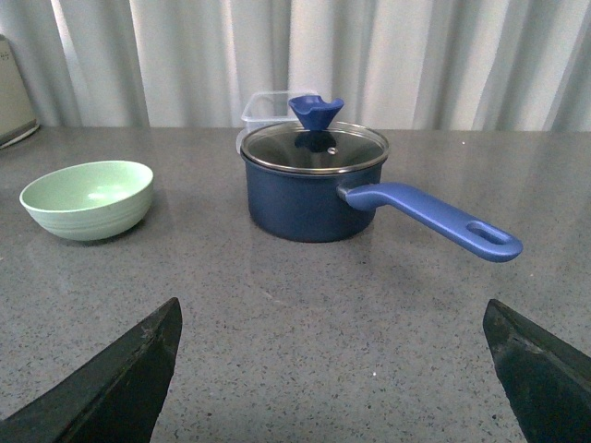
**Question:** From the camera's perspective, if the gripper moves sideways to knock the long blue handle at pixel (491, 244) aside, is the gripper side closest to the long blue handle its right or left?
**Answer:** right

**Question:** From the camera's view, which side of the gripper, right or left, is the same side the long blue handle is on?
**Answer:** right

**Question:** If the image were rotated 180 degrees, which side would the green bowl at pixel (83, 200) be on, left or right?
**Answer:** right

